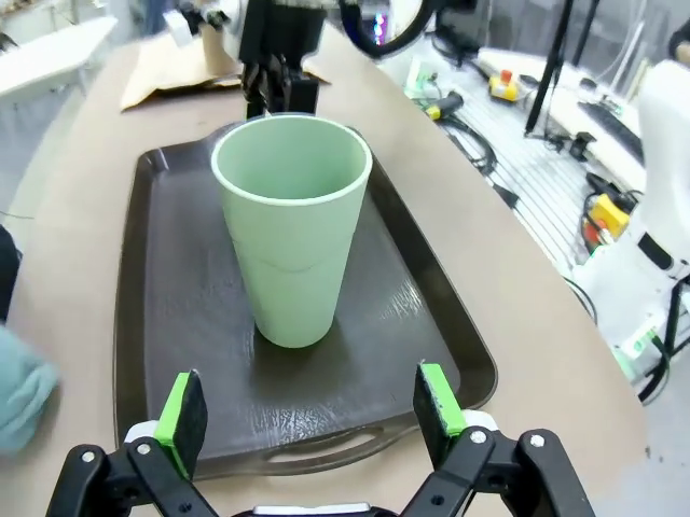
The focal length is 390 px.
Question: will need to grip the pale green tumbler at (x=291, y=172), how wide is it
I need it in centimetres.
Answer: About 7.4 cm

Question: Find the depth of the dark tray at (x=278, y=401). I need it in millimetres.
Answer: About 282 mm

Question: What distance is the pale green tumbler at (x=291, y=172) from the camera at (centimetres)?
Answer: About 25.8 cm

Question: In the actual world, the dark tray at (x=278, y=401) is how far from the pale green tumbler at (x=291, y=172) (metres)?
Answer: About 0.167 m

